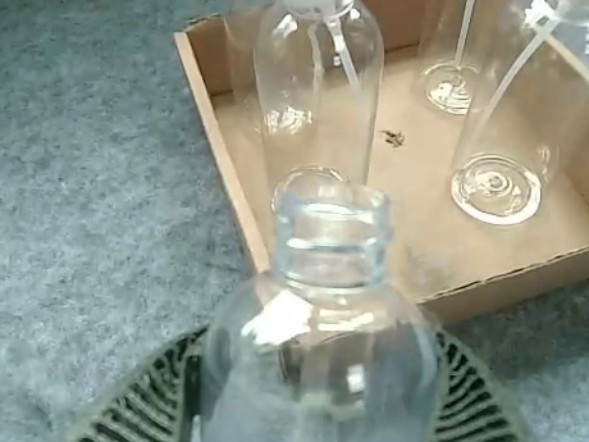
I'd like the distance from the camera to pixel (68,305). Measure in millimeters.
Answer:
233 mm
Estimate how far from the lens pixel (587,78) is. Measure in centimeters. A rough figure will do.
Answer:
18 cm
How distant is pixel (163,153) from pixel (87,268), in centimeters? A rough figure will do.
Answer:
7 cm
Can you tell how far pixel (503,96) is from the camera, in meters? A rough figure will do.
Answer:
0.20 m
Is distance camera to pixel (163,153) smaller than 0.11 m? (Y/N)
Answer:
N
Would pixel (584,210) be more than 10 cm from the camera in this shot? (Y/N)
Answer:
Y
